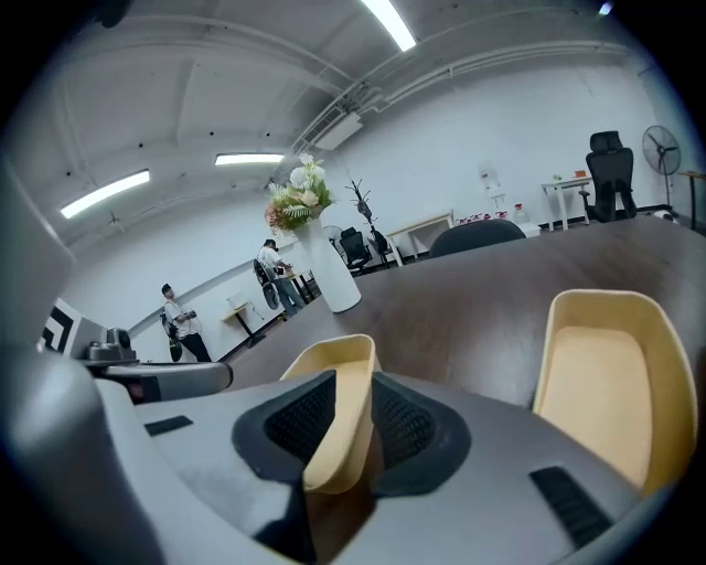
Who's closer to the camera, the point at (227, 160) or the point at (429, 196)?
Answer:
The point at (227, 160).
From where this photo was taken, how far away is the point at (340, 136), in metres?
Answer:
About 2.36 metres.
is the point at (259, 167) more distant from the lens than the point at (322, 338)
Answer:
Yes.
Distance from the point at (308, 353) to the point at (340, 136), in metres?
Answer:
About 3.56 metres.
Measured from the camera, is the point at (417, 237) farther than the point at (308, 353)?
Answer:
Yes.
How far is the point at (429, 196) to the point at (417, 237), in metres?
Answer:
About 0.79 metres.
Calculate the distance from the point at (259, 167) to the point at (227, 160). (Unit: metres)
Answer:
About 1.33 metres.
